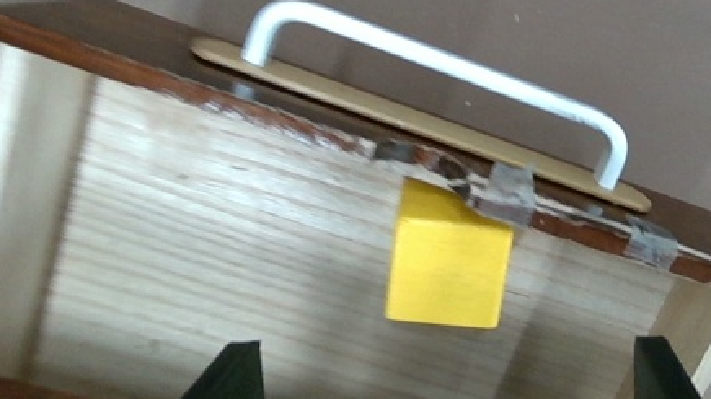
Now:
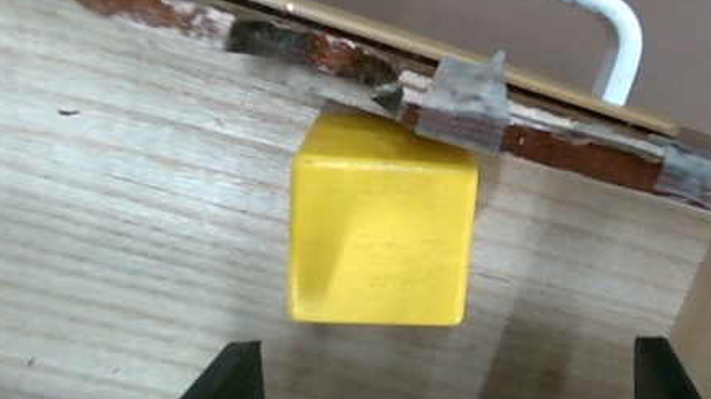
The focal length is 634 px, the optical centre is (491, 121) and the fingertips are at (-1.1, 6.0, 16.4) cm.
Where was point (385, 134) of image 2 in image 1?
[453, 201]
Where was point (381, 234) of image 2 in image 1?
[448, 268]
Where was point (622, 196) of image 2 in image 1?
[604, 254]
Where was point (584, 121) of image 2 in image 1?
[583, 207]
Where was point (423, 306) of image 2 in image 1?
[471, 315]
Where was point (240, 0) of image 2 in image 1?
[370, 120]
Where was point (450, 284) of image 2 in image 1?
[491, 301]
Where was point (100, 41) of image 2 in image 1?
[271, 133]
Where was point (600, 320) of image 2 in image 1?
[594, 328]
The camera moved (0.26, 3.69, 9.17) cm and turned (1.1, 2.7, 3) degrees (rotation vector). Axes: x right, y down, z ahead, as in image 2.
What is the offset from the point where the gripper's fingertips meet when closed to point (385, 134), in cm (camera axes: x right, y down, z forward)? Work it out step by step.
Match in image 1: (453, 201)
Lens distortion: small
Without the rotation = (453, 201) rotated by (-1.1, -2.7, -3) degrees = (427, 216)
Shift in y = 216 - 134 = 82 px
Pixels from centre = 216 - 121 = 95 px
Depth = (focal length × move down - pixels from centre × move ahead) / shift = (634 × 3.69 - 95 × 9.17) / 82 = (2339.46 - 871.15) / 82 = 1468.31 / 82 = 17.9 cm
Right of the camera = (x - centre x) × depth / focal length = (385 - 491) × 17.9 / 634 = -3.0 cm
Down from the camera = (y - centre y) × depth / focal length = (134 - 121) × 17.9 / 634 = 0.4 cm
Offset = (right, down, depth) - fingertips = (-3.0, 0.4, 17.9) - (-1.1, 6.0, 16.4) = (-1.9, -5.6, 1.5) cm
Between the fingers? no
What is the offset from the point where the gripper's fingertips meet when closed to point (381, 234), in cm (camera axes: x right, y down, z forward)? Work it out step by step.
Match in image 1: (448, 268)
Lens distortion: small
Without the rotation = (448, 268) rotated by (-1.1, -2.7, -3) degrees = (426, 284)
Shift in y = 284 - 234 = 50 px
Pixels from centre = 284 - 121 = 163 px
Depth = (focal length × move down - pixels from centre × move ahead) / shift = (634 × 3.69 - 163 × 9.17) / 50 = (2339.46 - 1494.71) / 50 = 844.75 / 50 = 16.9 cm
Right of the camera = (x - centre x) × depth / focal length = (381 - 491) × 16.9 / 634 = -2.9 cm
Down from the camera = (y - centre y) × depth / focal length = (234 - 121) × 16.9 / 634 = 3.0 cm
Offset = (right, down, depth) - fingertips = (-2.9, 3.0, 16.9) - (-1.1, 6.0, 16.4) = (-1.8, -3.0, 0.5) cm
Between the fingers? no
